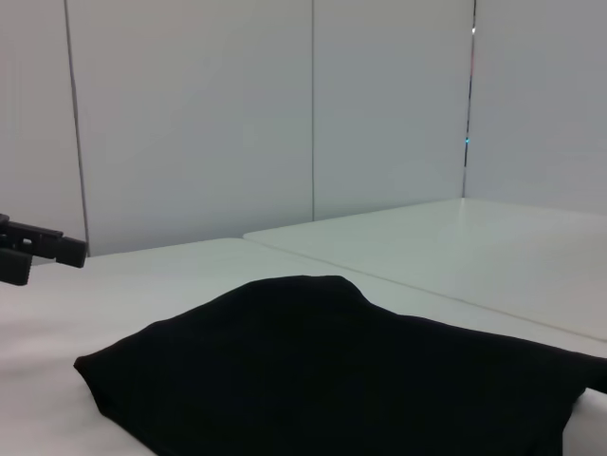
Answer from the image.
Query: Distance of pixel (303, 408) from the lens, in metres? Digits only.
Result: 0.357
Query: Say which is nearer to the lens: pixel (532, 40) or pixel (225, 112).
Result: pixel (225, 112)
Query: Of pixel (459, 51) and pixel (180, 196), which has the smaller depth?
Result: pixel (180, 196)
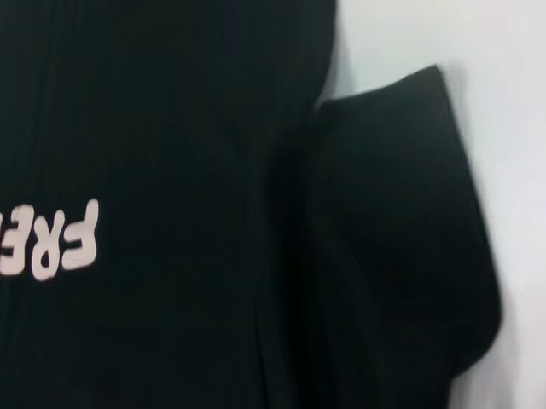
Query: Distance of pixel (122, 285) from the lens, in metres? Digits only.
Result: 0.325
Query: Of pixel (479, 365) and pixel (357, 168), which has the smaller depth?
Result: pixel (479, 365)
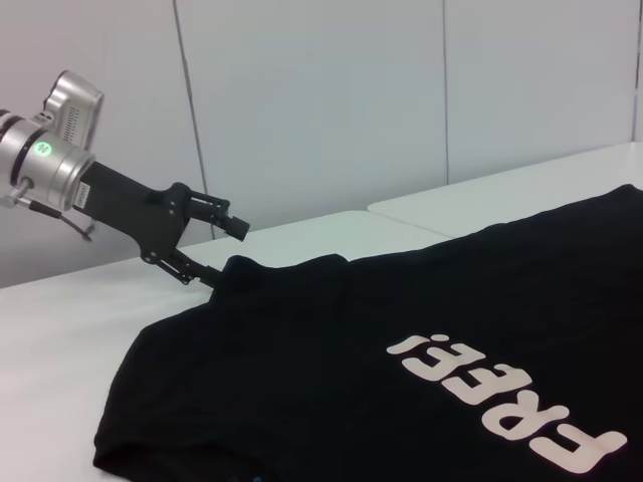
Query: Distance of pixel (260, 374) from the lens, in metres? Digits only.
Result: 0.430
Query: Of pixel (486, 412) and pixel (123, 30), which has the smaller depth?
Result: pixel (486, 412)
